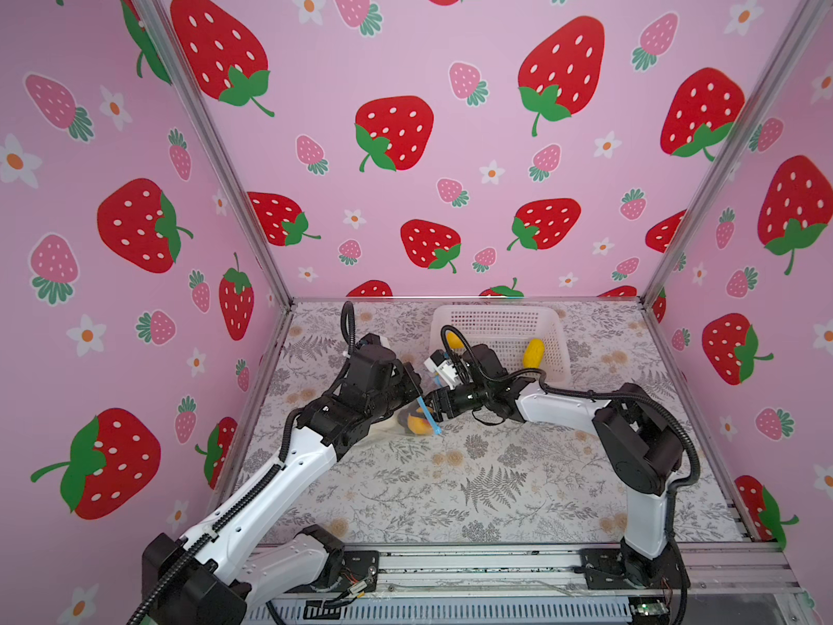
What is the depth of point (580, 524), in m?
0.813
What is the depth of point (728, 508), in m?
0.843
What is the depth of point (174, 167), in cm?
77.5
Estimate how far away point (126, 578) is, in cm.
40.7
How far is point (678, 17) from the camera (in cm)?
72.4
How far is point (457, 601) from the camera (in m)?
0.726
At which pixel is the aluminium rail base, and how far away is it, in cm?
(721, 584), 74.0 cm
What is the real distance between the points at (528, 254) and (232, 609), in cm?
103.4
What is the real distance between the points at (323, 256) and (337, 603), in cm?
87.6
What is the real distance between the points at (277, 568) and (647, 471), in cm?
52.5
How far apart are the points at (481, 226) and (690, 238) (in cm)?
58.5
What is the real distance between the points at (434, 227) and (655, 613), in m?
1.008
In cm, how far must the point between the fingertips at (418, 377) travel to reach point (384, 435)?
23.7
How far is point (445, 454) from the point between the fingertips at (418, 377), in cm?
24.7
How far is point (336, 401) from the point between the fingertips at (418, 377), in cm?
24.8
